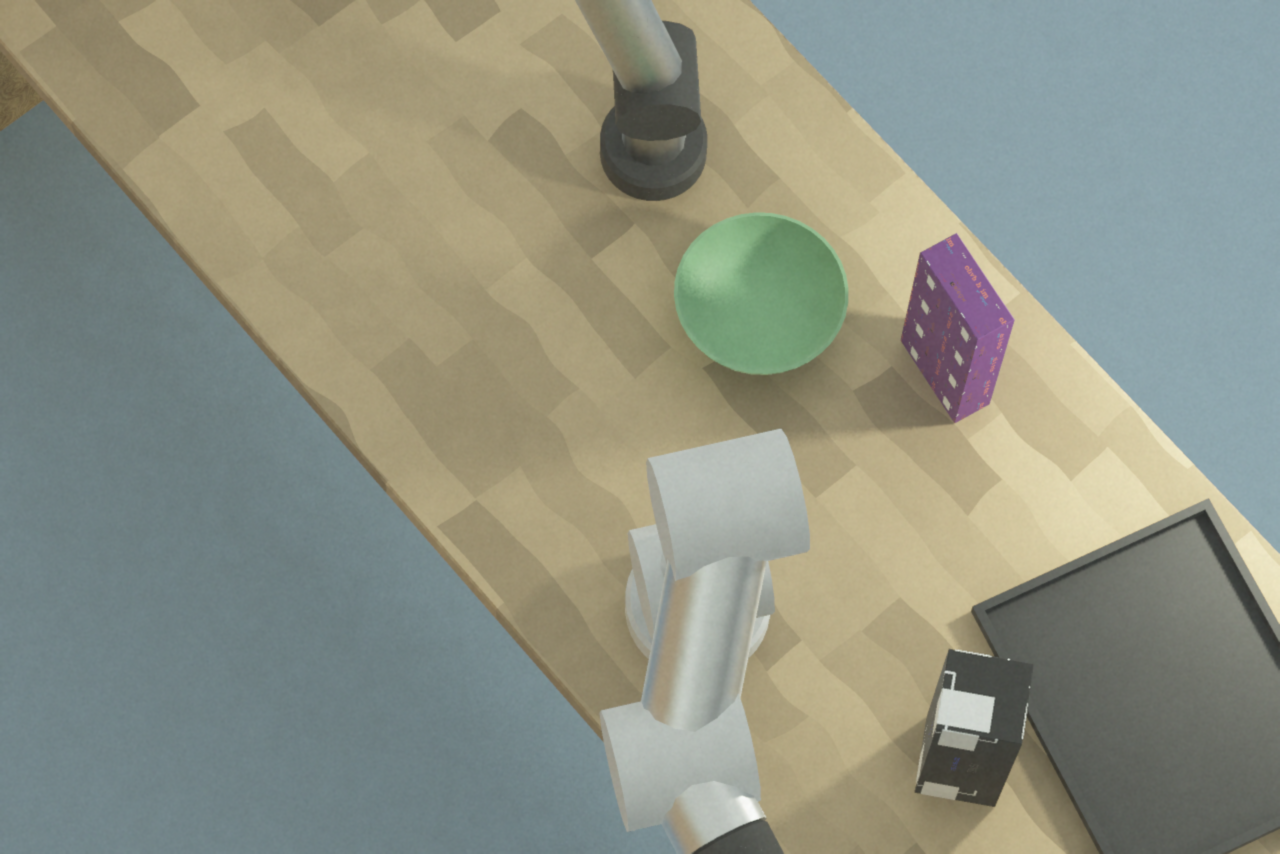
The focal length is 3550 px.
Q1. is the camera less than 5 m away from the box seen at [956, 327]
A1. yes

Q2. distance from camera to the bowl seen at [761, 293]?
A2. about 3.05 m

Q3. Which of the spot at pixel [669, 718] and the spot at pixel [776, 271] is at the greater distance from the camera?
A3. the spot at pixel [776, 271]

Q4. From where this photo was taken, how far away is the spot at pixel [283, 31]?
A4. about 3.14 m

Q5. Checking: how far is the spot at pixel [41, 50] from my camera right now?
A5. about 3.13 m

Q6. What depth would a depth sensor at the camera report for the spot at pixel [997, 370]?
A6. about 2.94 m

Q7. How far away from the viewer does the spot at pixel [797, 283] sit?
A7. about 3.05 m

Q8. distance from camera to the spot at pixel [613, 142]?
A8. about 3.07 m

